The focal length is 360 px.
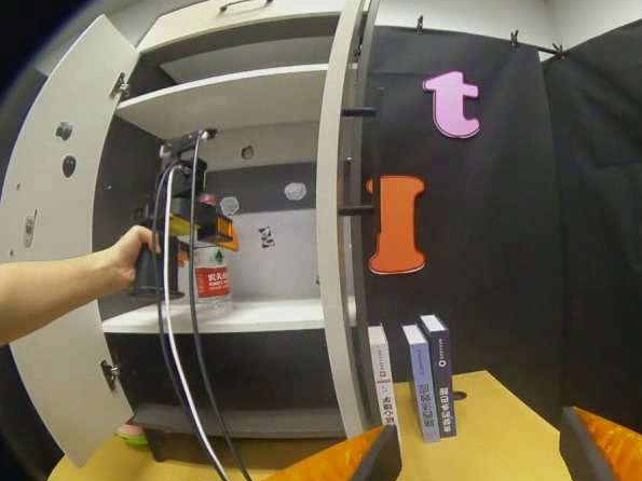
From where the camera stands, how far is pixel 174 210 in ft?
1.56

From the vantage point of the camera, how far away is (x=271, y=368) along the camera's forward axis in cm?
89.0

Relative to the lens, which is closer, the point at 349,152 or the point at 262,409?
the point at 349,152

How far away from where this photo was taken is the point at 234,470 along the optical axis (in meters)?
0.60

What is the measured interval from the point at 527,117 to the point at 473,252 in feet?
1.84

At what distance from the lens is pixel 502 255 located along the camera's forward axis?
36.37 inches

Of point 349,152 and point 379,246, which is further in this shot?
point 379,246

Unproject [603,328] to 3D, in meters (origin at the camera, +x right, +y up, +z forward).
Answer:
(0.796, -0.287, 0.717)

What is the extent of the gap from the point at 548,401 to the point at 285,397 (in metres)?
0.89

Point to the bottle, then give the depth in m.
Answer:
(212, 277), 0.618 m

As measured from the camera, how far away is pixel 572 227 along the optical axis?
2.811 feet

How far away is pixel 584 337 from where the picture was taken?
785 mm

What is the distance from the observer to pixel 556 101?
0.93m

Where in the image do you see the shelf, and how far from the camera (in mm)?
[261,316], 587 mm

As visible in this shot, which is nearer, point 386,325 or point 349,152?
point 349,152

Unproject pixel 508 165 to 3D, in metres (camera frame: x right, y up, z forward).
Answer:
(0.555, 0.280, 0.932)

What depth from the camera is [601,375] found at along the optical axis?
0.70m

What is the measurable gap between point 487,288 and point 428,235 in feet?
0.84

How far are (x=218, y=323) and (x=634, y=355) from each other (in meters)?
1.03
